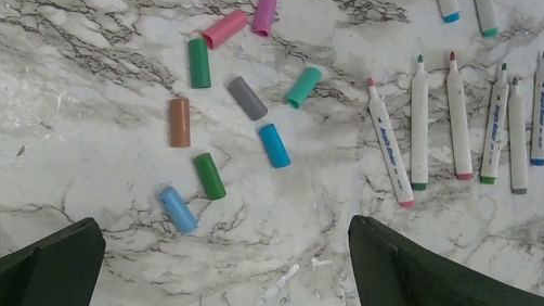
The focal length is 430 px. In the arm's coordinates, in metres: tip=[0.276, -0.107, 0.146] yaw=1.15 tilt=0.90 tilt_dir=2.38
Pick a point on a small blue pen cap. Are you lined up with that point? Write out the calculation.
Small blue pen cap: at (178, 211)
Where the gripper would land, going straight down: (149, 193)
Offset right in the image ≈ 0.016 m
Offset up in the image ≈ -0.011 m
Image right, in the arm's axes = (cos(yaw), sin(yaw)) = (cos(1.15), sin(1.15)) = (0.408, 0.913)
Image up, in the arm's axes = (-sin(yaw), cos(yaw)) = (-0.913, 0.408)
Move = offset right × image right + offset up × image up = 0.016 × (0.408, 0.913) + (-0.011) × (-0.913, 0.408) = (0.017, 0.010) m
New position = tip + move = (0.276, -0.107) + (0.017, 0.010) = (0.293, -0.097) m
Distance to move = √(0.017² + 0.010²) = 0.01972 m
Lined up (within 0.02 m)? 0.01972 < 0.02, so yes
